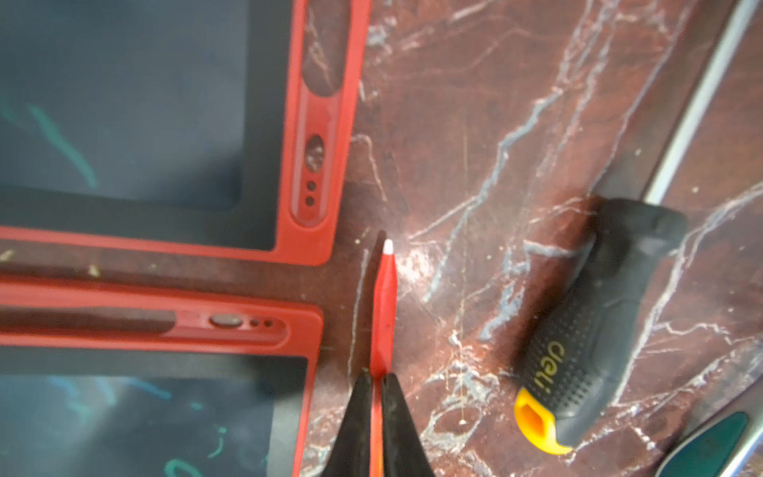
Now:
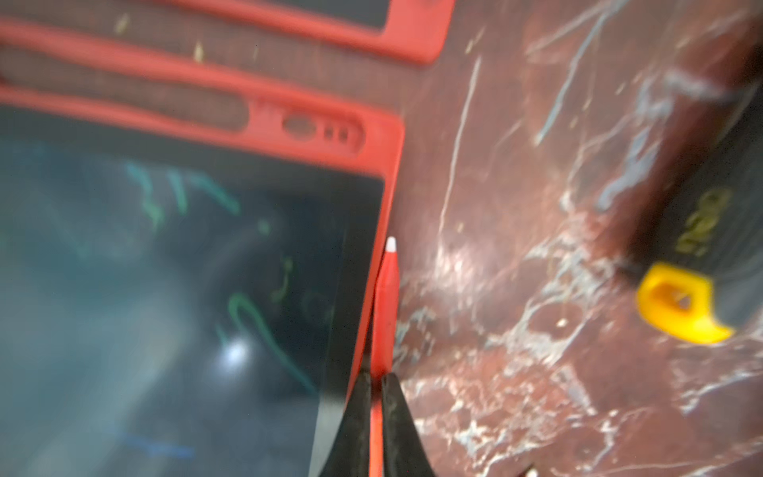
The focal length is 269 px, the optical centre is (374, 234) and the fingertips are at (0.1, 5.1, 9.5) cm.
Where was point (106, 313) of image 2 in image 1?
out of view
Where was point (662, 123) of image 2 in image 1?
[525, 275]
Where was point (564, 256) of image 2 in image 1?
[458, 375]
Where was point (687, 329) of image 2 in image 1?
[541, 444]
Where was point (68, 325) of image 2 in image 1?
out of view
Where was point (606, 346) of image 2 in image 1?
[501, 431]
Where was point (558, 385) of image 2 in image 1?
[465, 465]
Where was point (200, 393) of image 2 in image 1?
out of view
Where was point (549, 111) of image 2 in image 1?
[432, 278]
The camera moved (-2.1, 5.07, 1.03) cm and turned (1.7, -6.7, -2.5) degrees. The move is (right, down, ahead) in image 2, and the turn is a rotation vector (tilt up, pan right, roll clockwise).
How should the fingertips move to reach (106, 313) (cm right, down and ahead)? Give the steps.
Same point in image 1: out of view, so can't triangulate
Depth ≈ 8.2 cm
Right of the camera = (x - centre x) × depth / focal length = (106 - 374) × 8.2 / 269 = -8.2 cm
Down from the camera = (y - centre y) × depth / focal length = (313 - 234) × 8.2 / 269 = 2.4 cm
Offset = (right, down, depth) - fingertips = (-8.2, 2.4, 8.2) - (0.1, 5.1, 9.5) = (-8.3, -2.7, -1.3) cm
Would the fingertips close on that exact spot? no
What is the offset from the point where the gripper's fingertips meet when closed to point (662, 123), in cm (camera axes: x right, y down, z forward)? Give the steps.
Same point in image 1: (525, 275)
Lens distortion: small
Without the rotation = (525, 275) rotated by (-1.7, 6.7, 2.5) degrees = (568, 295)
Disparity in y = 295 - 123 = 172 px
Pixels from centre = 295 - 234 = 61 px
Depth = (focal length × move down - pixels from centre × move ahead) / disparity = (269 × 5.07 - 61 × 1.03) / 172 = (1363.83 - 62.83) / 172 = 1301 / 172 = 7.6 cm
Right of the camera ≈ 8.2 cm
Down from the camera ≈ -2.9 cm
Offset = (right, down, depth) - fingertips = (8.2, -2.9, 7.6) - (0.1, 5.1, 9.5) = (8.1, -8.0, -1.9) cm
Would the fingertips close on that exact spot? no
